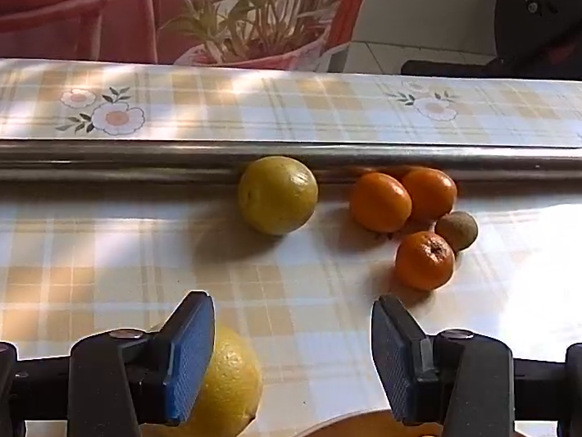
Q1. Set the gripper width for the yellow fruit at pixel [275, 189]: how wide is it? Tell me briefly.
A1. In reality, the yellow fruit at pixel [275, 189] is 4.7cm wide.

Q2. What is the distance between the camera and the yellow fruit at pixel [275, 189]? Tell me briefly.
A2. The range from the camera to the yellow fruit at pixel [275, 189] is 35.3cm.

